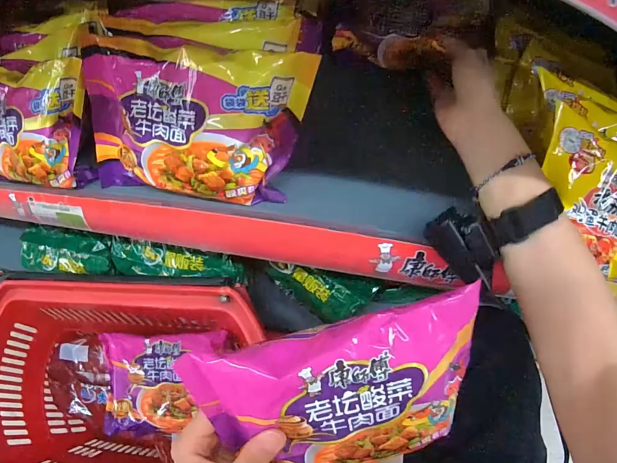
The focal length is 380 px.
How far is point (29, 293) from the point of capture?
443 millimetres

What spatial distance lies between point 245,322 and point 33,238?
38.0cm

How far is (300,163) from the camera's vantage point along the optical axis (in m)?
0.384

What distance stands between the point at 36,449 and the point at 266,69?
641mm

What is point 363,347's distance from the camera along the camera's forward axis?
20.3 cm

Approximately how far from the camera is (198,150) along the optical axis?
284 millimetres

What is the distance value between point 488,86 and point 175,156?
262mm

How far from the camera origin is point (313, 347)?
0.665 feet

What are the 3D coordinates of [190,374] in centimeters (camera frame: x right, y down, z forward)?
(-6.9, 8.3, 20.3)

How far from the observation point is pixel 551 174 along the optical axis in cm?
28.8

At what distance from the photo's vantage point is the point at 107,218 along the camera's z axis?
33.9 cm

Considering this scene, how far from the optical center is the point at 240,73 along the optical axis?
250 mm

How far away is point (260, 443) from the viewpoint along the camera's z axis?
0.689 feet

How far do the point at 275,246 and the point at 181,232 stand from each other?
0.296 ft

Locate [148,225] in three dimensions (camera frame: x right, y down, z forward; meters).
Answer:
(-0.153, -0.007, 0.339)

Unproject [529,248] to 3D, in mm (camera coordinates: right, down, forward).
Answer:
(167, 10, 248)

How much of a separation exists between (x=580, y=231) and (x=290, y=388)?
291mm

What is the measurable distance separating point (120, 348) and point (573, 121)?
0.578m
